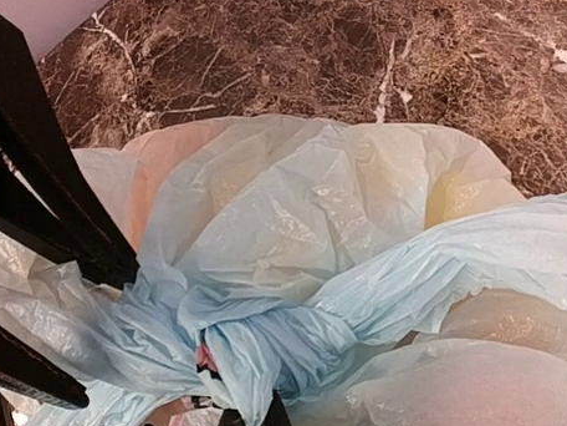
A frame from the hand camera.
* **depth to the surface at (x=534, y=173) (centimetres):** 20
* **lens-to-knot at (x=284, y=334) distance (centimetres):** 10
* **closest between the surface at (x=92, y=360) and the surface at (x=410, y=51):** surface at (x=92, y=360)
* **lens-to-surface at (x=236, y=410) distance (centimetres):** 8
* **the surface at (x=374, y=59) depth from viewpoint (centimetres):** 26
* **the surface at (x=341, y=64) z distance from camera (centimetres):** 27
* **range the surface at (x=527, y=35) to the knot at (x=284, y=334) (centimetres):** 25
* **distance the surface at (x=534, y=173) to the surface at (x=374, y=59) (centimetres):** 12
